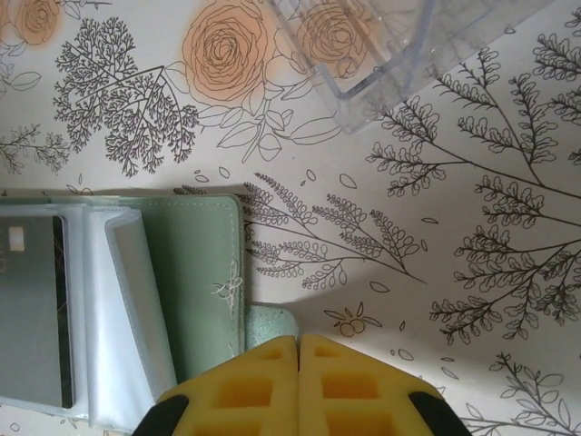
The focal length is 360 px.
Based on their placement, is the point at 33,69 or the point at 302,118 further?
the point at 33,69

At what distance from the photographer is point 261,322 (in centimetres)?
13.2

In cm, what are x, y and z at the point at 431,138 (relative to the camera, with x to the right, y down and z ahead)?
(4.3, -2.5, 11.1)

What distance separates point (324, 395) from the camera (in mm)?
67

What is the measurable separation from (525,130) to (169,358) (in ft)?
0.470

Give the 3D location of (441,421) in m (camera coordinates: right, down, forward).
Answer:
(0.023, 0.032, 0.055)

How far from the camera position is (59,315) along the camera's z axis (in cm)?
15.5

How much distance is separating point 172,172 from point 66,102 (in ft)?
0.223

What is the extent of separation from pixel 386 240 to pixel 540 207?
0.045 meters

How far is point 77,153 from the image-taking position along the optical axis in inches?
6.33

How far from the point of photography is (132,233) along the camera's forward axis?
127mm

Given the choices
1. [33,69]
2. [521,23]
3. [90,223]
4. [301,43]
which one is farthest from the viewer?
[33,69]

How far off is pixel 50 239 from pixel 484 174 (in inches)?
6.75

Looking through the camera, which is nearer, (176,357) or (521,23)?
(521,23)

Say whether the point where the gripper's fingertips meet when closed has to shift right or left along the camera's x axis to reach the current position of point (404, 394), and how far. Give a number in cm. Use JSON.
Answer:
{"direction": "right", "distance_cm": 1.9}

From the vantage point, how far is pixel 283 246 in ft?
0.422

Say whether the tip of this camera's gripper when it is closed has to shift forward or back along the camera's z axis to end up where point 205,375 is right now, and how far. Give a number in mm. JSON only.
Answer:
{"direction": "back", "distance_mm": 22}

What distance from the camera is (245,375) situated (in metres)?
0.071

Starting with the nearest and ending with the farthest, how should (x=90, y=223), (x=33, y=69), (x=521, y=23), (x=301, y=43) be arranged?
(x=521, y=23) < (x=301, y=43) < (x=90, y=223) < (x=33, y=69)

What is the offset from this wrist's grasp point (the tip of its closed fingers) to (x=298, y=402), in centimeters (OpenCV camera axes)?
(0.0, -0.3, -3.2)

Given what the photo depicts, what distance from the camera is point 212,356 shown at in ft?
0.450

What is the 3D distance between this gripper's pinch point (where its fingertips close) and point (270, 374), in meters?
0.023

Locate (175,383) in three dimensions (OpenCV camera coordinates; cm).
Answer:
(-4.6, 6.4, 13.7)

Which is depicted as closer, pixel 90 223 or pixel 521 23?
pixel 521 23

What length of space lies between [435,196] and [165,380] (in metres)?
0.116

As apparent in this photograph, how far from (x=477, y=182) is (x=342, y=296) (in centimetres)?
5.6

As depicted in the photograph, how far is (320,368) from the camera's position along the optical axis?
7.2cm
